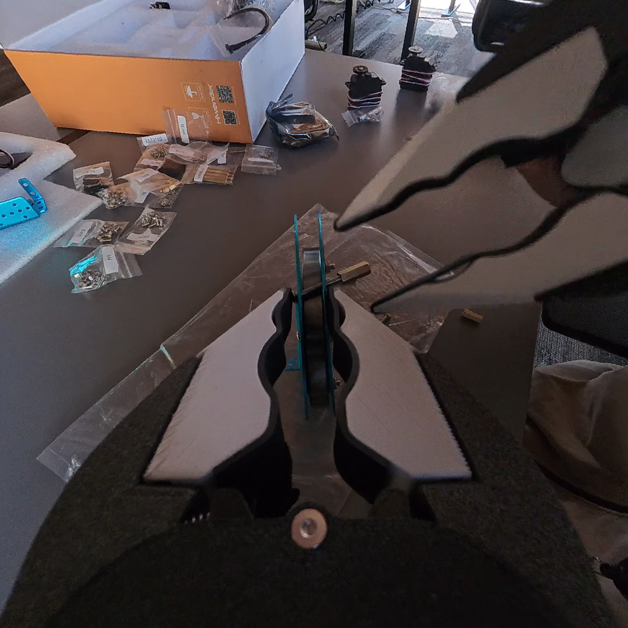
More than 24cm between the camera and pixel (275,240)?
yes
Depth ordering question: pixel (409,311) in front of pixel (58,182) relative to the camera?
yes
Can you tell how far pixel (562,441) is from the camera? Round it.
27cm
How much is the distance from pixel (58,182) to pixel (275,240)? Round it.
27cm
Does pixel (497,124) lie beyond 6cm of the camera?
yes
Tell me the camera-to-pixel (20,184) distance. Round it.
33cm
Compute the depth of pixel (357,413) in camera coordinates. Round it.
8cm
